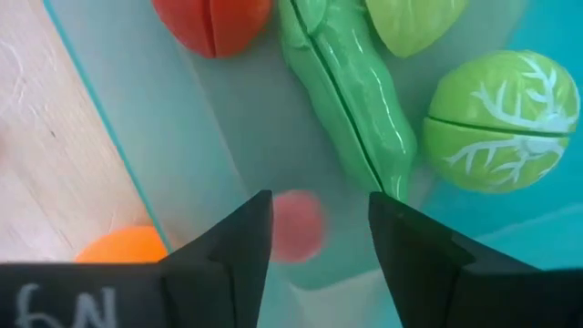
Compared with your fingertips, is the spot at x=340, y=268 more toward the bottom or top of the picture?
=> bottom
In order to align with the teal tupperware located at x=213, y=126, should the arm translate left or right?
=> left
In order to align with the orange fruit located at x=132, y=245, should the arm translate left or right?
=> left
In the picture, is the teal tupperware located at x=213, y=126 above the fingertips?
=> yes
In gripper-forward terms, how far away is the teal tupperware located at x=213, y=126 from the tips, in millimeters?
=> 38
